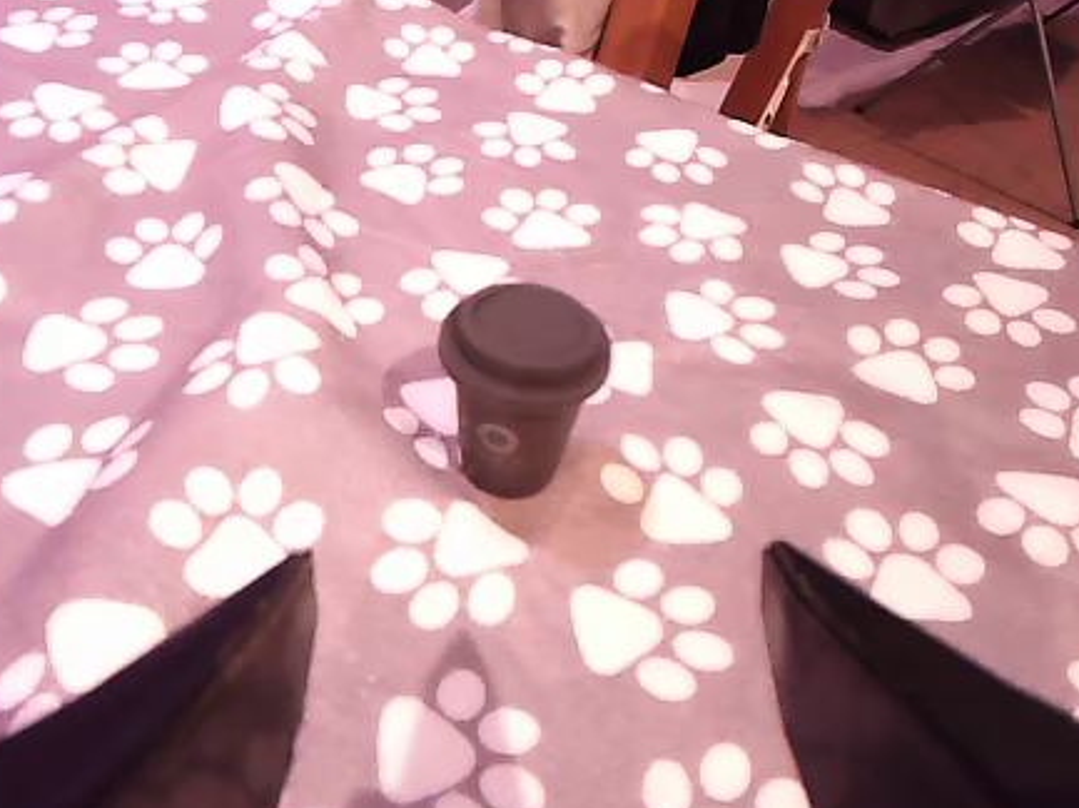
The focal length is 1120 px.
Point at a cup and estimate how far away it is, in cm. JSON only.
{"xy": [522, 350], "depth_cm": 22.2}
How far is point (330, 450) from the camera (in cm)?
24.8
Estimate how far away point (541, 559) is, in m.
0.235
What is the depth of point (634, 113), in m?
0.381
